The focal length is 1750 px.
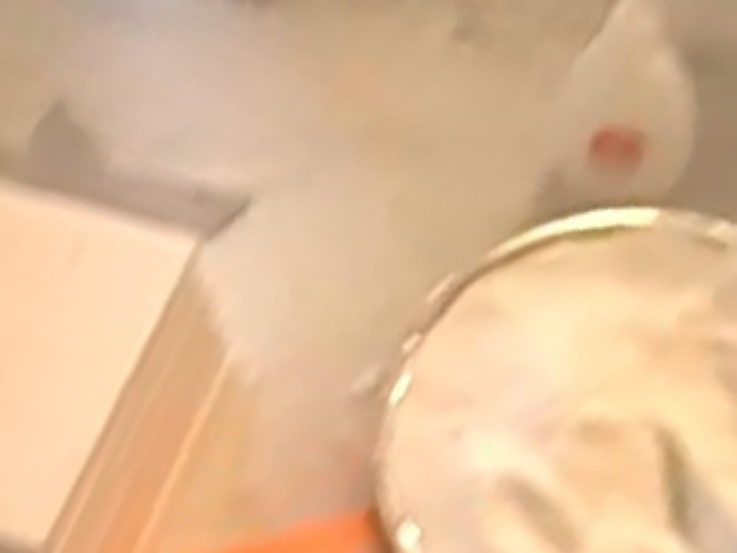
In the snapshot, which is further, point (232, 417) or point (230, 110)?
point (230, 110)

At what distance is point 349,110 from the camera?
625mm

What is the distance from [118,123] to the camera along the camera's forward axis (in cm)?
62.7

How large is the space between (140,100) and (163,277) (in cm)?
14.5

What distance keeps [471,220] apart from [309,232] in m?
0.06

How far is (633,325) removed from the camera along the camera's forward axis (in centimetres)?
51.7

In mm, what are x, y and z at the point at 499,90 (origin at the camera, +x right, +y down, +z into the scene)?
(47, -67, 628)

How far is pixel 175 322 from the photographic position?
505 mm

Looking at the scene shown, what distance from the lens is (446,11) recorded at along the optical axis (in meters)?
0.65

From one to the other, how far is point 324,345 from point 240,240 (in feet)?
0.17

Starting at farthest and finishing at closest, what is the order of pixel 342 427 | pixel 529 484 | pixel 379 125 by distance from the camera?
pixel 379 125 > pixel 342 427 > pixel 529 484

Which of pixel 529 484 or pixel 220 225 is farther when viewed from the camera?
pixel 220 225

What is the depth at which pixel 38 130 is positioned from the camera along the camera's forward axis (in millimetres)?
626

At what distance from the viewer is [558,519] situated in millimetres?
481

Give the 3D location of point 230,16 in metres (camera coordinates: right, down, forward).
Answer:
(-0.051, -0.097, 0.658)

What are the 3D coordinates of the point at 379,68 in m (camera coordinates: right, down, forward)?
(0.004, -0.075, 0.636)

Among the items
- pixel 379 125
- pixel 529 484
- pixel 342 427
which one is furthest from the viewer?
pixel 379 125

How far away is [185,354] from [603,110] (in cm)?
15.7

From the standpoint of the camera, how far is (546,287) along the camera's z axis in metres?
0.53

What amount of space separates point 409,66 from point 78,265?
0.588 feet

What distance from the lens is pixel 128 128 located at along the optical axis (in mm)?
624

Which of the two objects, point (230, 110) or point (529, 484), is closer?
point (529, 484)

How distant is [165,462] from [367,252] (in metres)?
0.11
